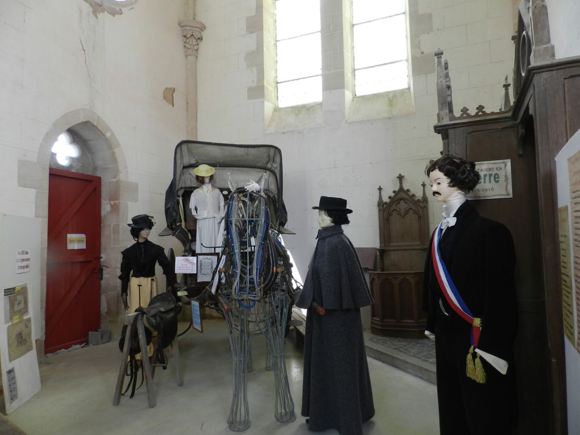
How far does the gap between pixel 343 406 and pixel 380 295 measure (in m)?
2.71

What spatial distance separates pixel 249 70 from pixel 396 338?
4.91 m

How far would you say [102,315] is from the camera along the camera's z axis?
18.1 feet

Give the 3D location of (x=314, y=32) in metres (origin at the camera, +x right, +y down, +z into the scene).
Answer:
(0.42, -3.13, 6.75)

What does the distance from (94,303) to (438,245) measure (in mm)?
4987

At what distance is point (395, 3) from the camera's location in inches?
247

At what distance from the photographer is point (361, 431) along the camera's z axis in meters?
2.46

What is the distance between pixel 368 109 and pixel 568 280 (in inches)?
200

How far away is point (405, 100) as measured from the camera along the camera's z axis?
19.7 ft

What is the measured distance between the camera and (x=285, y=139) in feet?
21.5

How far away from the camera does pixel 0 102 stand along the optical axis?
4020mm

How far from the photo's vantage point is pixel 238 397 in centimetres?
282

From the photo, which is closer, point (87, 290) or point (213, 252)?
point (213, 252)

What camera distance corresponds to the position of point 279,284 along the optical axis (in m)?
2.91

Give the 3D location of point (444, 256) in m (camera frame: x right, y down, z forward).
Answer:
(0.72, 0.18, 1.86)

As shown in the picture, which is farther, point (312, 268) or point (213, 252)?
point (213, 252)

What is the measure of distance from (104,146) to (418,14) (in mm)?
4815

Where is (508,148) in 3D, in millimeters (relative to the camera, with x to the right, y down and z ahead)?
(1246, -395, 2281)

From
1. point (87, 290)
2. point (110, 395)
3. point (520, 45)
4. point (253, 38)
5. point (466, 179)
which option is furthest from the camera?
point (253, 38)

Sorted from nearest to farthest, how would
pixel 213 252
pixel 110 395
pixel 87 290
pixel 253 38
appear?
pixel 110 395, pixel 213 252, pixel 87 290, pixel 253 38

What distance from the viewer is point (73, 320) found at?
514 cm

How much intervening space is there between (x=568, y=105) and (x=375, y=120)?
4447 millimetres
